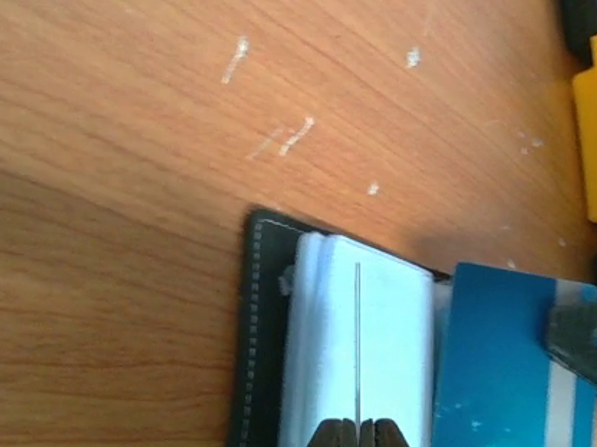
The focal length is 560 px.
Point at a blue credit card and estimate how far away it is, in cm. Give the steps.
Position in the image: (513, 434)
Endpoints: (435, 404), (593, 413)
Apparent size = √((593 - 435)² + (413 - 404)²) = 158 px
Actual size ≈ 5.3 cm
Depth = focal length × actual size / apparent size = 560 × 5.3 / 158 = 18.8 cm
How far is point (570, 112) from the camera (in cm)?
36.8
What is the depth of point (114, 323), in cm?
12.7
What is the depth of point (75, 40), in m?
0.131
